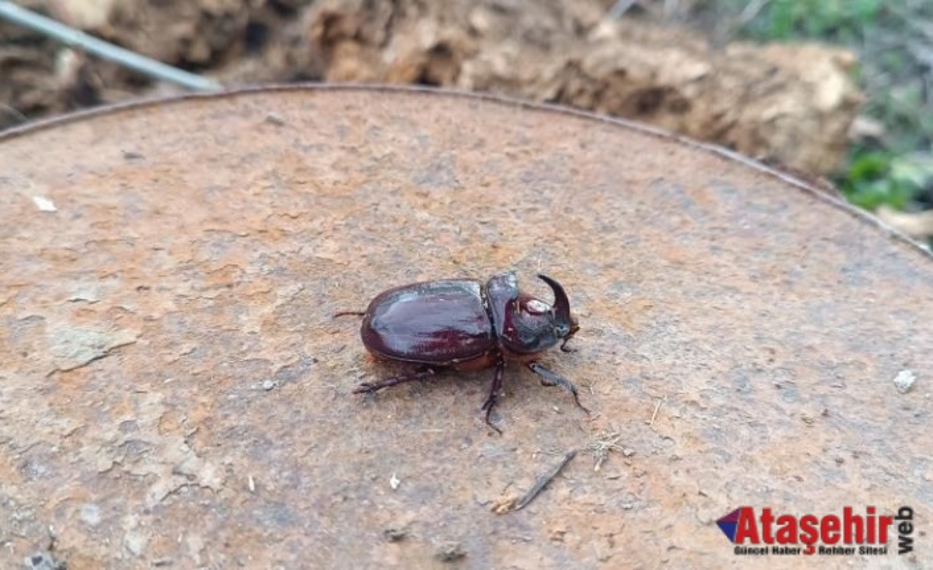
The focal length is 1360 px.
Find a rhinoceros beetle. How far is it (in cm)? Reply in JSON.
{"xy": [467, 331], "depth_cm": 21.1}
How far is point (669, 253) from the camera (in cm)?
23.7
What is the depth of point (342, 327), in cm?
21.6
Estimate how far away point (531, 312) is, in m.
0.212
